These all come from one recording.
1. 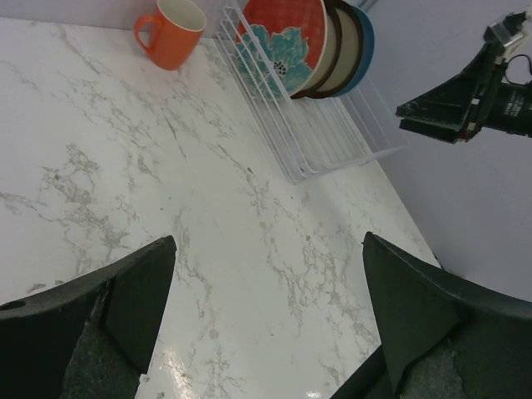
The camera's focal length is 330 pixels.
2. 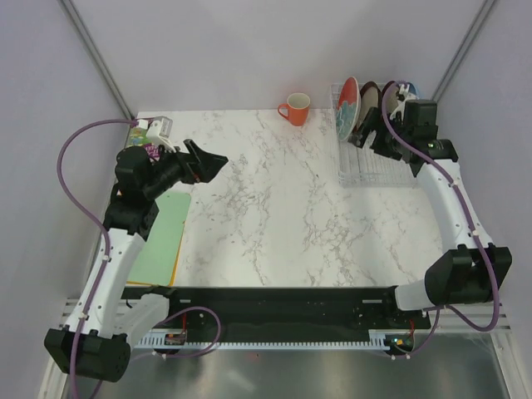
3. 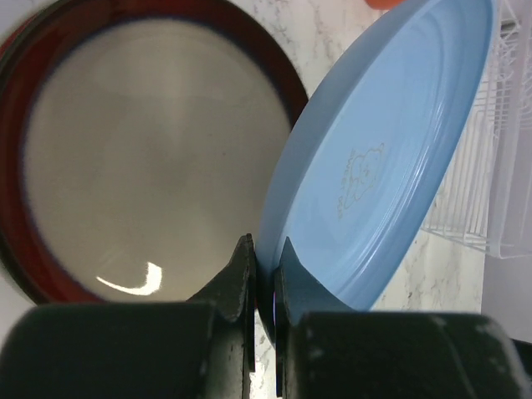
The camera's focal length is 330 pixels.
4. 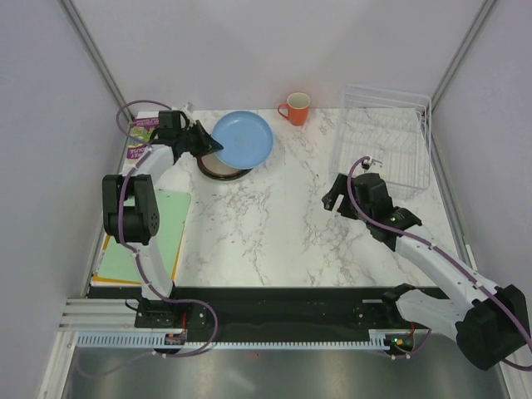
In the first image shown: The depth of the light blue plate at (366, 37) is 26 inches.
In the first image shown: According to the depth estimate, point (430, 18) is 29 inches from the camera.
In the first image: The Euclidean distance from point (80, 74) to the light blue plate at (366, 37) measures 21 inches.
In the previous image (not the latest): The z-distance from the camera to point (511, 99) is 27 inches.
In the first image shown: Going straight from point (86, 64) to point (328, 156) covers 19 inches.
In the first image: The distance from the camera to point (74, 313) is 3 inches.
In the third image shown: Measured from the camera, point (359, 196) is 8 inches away.
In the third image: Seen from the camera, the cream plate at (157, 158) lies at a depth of 8 inches.
